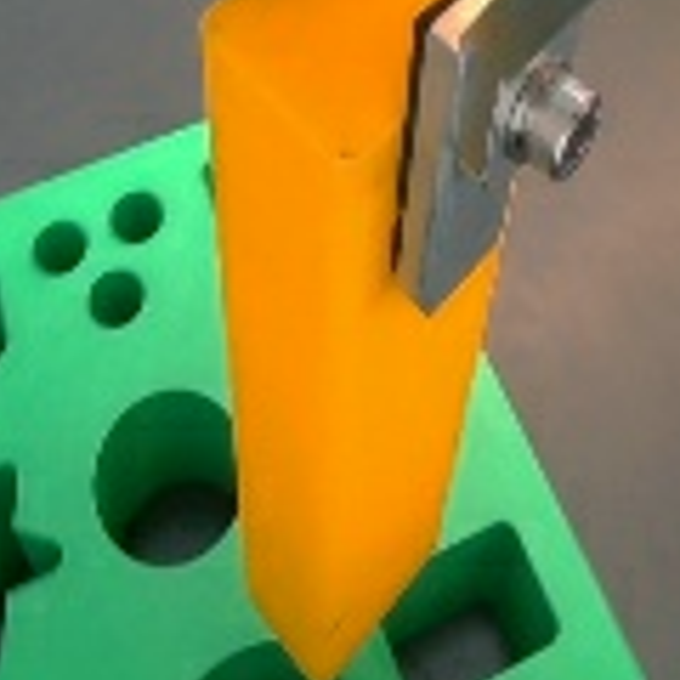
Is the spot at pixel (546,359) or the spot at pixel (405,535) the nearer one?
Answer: the spot at pixel (405,535)
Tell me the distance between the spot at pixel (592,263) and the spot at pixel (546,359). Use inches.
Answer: 1.9 inches
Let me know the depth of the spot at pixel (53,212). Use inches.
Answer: 14.0 inches
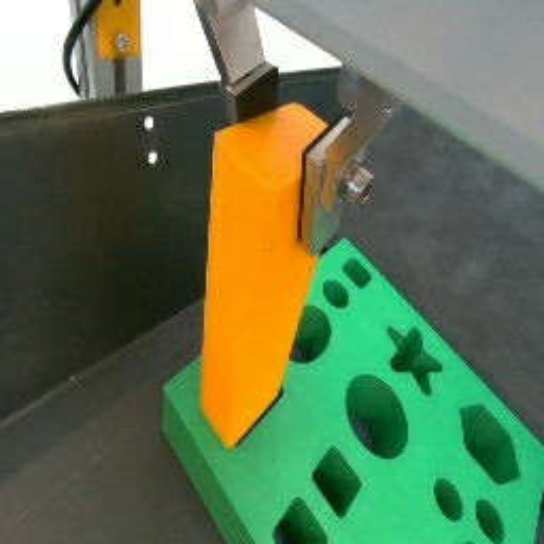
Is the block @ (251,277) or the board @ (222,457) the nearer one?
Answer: the block
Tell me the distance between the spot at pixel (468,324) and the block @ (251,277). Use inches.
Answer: 12.3 inches
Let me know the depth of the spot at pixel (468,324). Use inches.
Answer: 13.8 inches
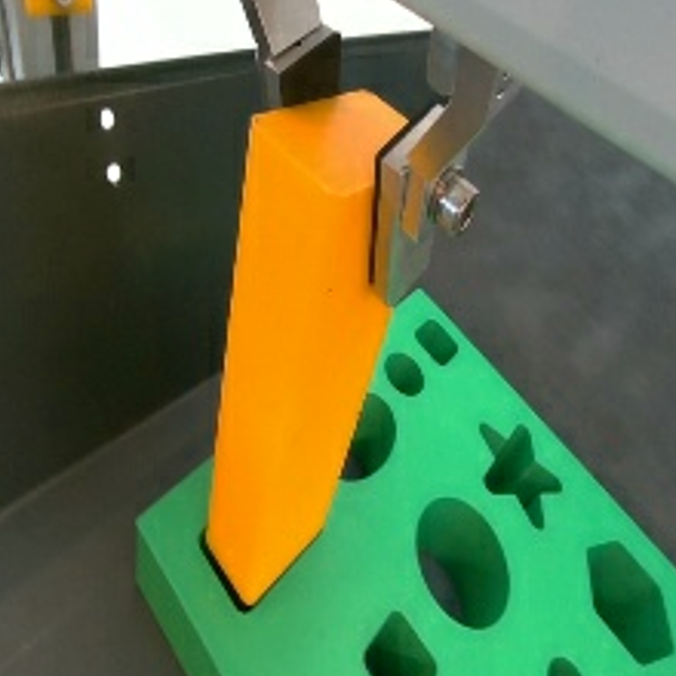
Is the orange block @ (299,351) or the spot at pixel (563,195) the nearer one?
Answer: the orange block @ (299,351)
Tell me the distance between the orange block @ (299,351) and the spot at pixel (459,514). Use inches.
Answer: 7.0 inches
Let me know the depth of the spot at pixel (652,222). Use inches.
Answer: 13.8 inches
